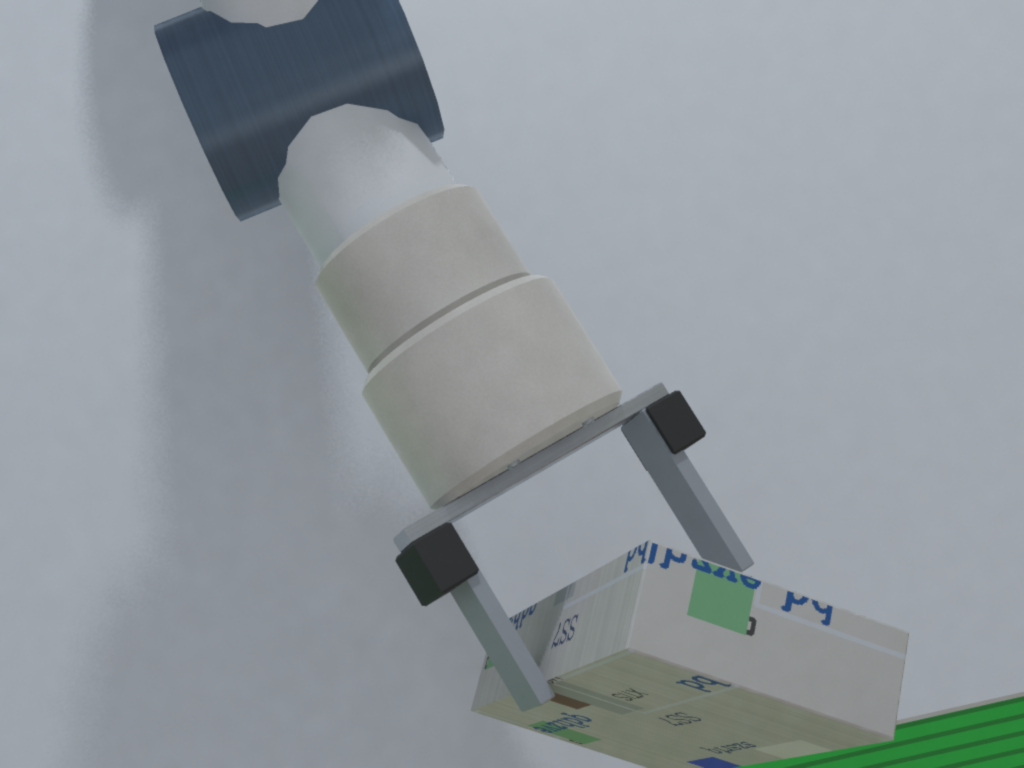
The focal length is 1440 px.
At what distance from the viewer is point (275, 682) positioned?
0.659 meters

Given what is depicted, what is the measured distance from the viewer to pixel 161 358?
693 mm

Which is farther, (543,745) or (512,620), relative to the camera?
(543,745)

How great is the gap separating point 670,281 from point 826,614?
0.888 ft

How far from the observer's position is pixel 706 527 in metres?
0.545

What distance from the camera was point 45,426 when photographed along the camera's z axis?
68.6 cm

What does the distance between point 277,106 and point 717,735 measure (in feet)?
0.901

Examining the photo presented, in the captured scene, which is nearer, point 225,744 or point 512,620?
point 512,620

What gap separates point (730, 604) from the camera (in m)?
0.450

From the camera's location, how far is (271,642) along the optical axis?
2.176ft

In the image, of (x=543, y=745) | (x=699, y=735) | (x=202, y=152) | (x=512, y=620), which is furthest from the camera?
(x=202, y=152)

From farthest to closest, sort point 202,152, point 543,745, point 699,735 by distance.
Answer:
point 202,152 → point 543,745 → point 699,735

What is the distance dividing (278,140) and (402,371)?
9.8 centimetres

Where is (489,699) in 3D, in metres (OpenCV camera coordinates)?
(-0.009, 0.123, 0.565)

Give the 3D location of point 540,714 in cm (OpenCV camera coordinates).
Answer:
(1.1, 12.8, 55.7)

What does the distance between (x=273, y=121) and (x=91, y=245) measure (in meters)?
0.221

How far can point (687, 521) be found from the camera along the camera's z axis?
21.86 inches

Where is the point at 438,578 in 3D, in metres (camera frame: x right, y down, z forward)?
(-0.025, 0.067, 0.498)

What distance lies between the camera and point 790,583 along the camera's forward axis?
0.667 metres

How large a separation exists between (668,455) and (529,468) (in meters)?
0.056

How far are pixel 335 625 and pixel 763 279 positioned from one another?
26.2cm

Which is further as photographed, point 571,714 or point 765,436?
point 765,436

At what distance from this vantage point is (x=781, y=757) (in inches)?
20.37
